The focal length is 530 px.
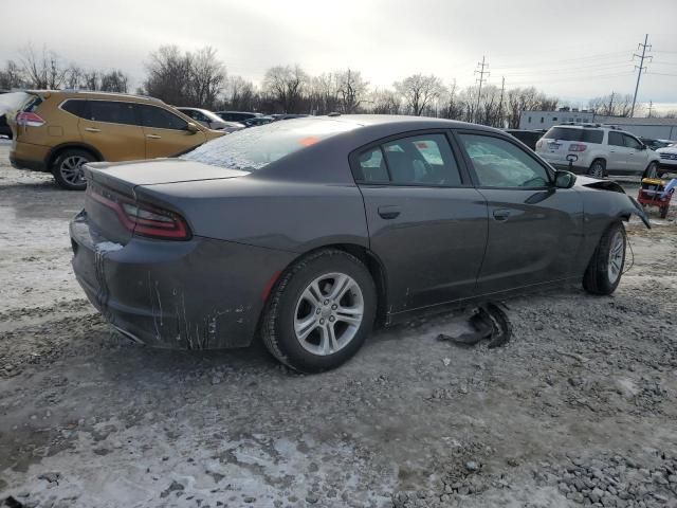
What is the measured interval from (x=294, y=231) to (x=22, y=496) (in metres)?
1.67

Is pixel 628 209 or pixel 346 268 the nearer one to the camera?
pixel 346 268

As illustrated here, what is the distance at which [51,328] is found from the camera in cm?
364

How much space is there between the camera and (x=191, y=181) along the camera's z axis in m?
2.86

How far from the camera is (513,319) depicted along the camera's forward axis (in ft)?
13.8

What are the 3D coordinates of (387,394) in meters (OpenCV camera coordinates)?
(0.28, 0.79, 3.02)

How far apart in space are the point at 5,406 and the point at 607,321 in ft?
13.8

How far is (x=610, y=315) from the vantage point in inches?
175

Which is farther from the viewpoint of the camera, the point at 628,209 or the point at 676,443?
the point at 628,209

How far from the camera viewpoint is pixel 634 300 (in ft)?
16.0

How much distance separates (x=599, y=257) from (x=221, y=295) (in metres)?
3.62

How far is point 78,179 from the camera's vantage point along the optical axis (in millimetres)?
9453

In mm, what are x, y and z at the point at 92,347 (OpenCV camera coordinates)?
(-1568, 597, 3395)

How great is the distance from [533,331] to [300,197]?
218 cm

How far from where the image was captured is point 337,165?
3164 mm

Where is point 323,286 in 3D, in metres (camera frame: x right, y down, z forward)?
(-0.09, 0.19, 3.14)

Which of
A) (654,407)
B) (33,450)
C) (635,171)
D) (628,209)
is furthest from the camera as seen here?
(635,171)

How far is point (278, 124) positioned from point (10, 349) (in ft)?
7.58

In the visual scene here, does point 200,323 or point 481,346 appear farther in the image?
point 481,346

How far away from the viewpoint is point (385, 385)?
122 inches

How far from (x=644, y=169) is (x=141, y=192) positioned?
18178 millimetres

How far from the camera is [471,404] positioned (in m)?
2.96

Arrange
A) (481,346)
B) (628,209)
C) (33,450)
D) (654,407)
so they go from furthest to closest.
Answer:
1. (628,209)
2. (481,346)
3. (654,407)
4. (33,450)
